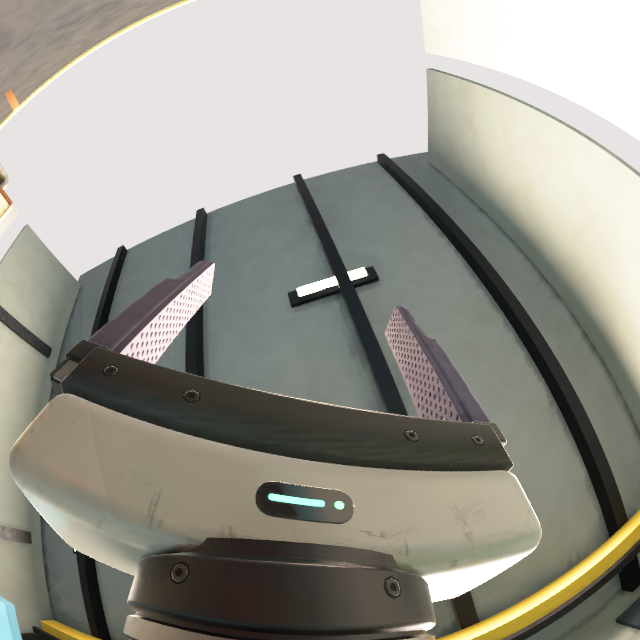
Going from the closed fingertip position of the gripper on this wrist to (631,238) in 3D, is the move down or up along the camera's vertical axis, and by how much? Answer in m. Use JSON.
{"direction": "up", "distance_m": 0.557}

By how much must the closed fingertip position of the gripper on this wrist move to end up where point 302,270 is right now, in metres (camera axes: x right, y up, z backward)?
(-0.165, 0.486, -2.818)

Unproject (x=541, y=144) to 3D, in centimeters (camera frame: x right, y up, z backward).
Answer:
(189.1, 149.8, -177.7)

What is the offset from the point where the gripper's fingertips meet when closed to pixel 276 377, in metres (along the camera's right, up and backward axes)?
(-0.340, -0.479, -2.185)

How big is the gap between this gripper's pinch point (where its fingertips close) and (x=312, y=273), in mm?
2804

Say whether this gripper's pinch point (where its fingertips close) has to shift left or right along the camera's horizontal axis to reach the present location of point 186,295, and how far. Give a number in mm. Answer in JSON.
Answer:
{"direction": "left", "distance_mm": 60}

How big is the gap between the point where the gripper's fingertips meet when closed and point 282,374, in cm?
225.7

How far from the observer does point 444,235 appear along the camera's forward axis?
2.964 m

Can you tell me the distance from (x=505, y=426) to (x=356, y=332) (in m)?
1.386

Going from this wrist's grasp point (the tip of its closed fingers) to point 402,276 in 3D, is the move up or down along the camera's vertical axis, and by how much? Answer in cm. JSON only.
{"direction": "up", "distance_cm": 39.4}

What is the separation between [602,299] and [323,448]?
2842 millimetres

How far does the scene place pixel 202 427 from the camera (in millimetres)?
61

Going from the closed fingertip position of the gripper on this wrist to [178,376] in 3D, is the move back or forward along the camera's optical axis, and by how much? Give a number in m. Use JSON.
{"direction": "back", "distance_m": 0.134}

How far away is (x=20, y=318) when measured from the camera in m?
2.501

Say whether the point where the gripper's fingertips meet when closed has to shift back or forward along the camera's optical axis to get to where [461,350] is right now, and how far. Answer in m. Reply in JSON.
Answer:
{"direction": "forward", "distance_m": 2.005}

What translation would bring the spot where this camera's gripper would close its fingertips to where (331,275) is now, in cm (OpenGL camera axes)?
(12.4, 41.8, -270.5)

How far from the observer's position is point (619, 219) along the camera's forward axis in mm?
1305

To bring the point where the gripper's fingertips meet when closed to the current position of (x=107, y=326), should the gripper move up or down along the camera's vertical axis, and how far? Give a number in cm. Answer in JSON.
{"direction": "down", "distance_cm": 1.7}

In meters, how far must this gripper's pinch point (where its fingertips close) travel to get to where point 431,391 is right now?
0.109

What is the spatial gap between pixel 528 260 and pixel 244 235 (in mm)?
3292
